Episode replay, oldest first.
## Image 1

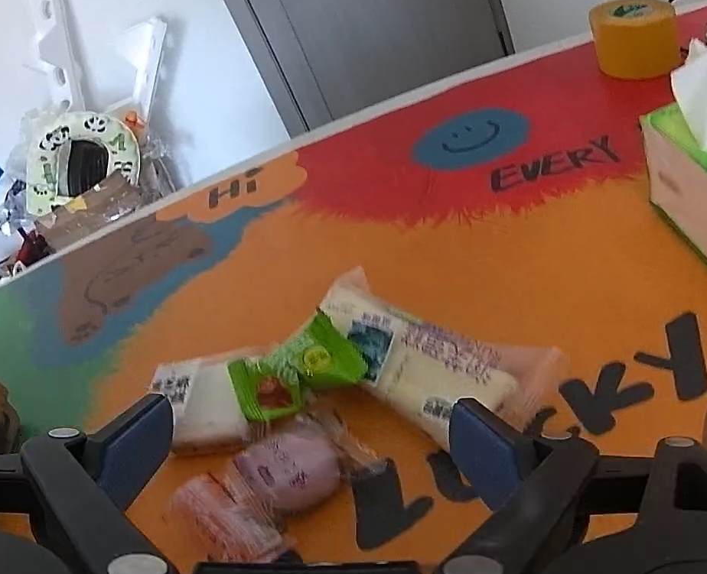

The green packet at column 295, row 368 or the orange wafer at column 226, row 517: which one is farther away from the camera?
The green packet.

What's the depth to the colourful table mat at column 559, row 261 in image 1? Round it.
Around 0.29 m.

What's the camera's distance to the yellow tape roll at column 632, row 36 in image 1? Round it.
Around 0.39 m.

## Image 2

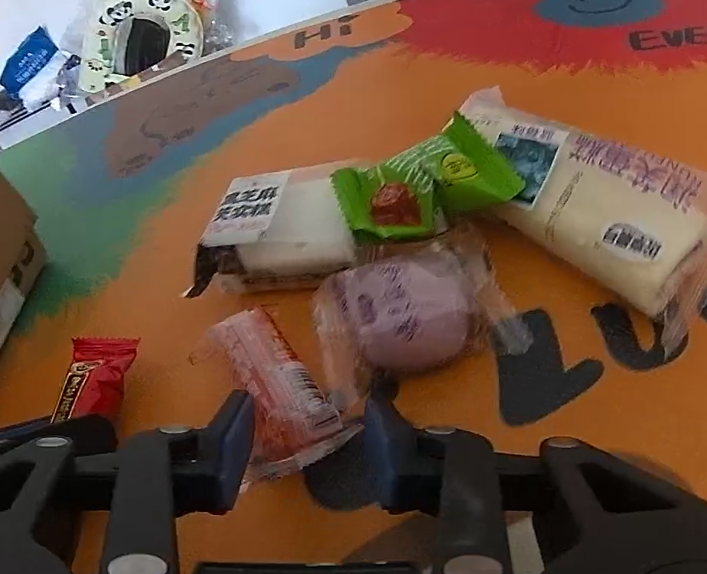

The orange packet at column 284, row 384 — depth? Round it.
Around 0.15 m.

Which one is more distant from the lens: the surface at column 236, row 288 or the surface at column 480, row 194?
The surface at column 236, row 288.

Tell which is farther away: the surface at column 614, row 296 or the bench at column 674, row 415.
The surface at column 614, row 296.

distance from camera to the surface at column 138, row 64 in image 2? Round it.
Around 1.55 m.

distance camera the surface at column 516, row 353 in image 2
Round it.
Around 0.17 m.

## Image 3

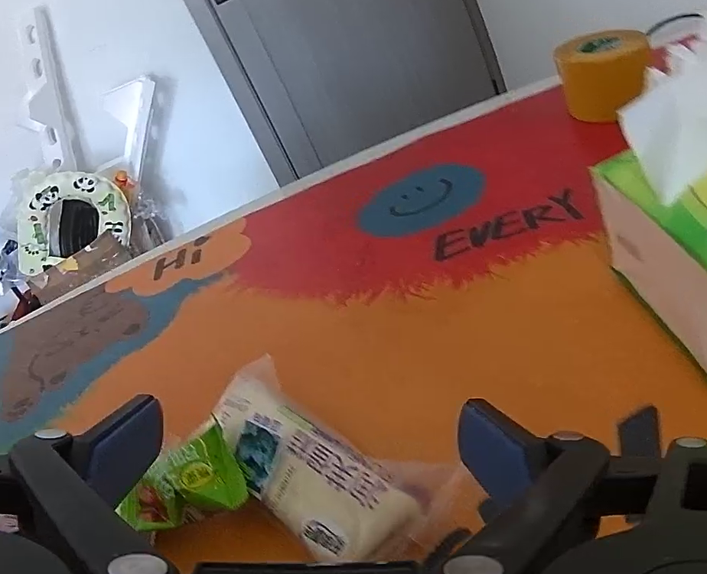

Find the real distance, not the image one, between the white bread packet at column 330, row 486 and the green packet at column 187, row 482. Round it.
Around 0.06 m.

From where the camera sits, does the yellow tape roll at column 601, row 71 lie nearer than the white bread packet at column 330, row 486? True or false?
False.

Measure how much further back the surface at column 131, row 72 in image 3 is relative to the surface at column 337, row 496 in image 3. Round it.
Around 1.48 m.

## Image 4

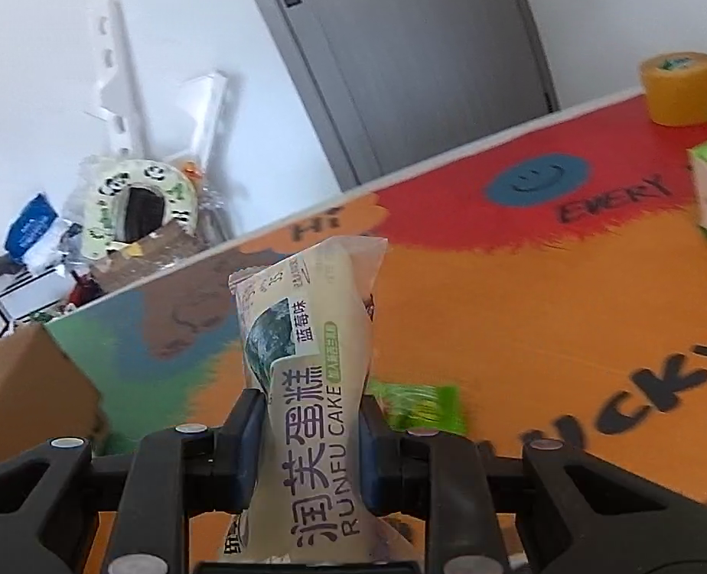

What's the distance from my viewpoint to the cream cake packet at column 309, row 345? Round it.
Around 0.14 m.

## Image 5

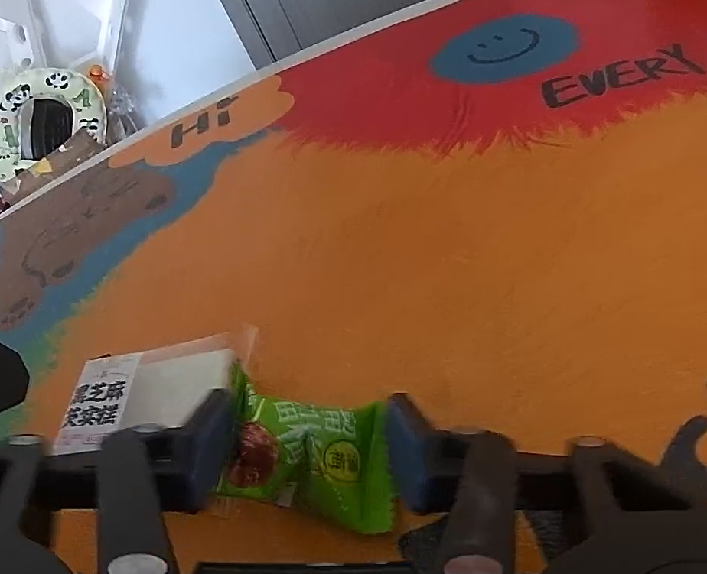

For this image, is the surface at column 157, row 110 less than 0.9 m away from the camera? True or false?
False.

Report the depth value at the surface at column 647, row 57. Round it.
Around 0.26 m.

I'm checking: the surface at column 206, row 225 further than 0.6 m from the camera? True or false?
False.

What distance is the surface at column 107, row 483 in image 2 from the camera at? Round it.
Around 0.08 m.

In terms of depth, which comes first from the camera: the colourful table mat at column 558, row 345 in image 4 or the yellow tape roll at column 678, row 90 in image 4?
The colourful table mat.

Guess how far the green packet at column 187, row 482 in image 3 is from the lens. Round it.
Around 0.21 m.

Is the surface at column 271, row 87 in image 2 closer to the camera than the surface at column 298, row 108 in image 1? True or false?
True.

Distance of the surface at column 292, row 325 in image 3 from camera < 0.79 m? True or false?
True.

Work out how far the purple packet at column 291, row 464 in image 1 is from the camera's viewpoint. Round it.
Around 0.23 m.

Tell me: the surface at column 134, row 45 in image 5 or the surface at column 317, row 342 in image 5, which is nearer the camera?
The surface at column 317, row 342 in image 5.

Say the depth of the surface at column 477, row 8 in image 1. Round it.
Around 1.78 m.

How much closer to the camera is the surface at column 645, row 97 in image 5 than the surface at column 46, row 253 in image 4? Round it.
1.66 m.

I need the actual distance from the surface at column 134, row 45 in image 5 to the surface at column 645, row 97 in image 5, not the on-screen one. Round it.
Around 1.74 m.

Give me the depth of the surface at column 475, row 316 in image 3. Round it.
Around 0.28 m.

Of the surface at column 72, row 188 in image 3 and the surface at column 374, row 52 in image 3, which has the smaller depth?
The surface at column 72, row 188 in image 3.

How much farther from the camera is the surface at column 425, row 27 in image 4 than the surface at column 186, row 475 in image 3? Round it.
1.57 m.

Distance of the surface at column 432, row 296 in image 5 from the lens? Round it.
Around 0.20 m.

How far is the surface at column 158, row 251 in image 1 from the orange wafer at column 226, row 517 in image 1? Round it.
Around 0.31 m.

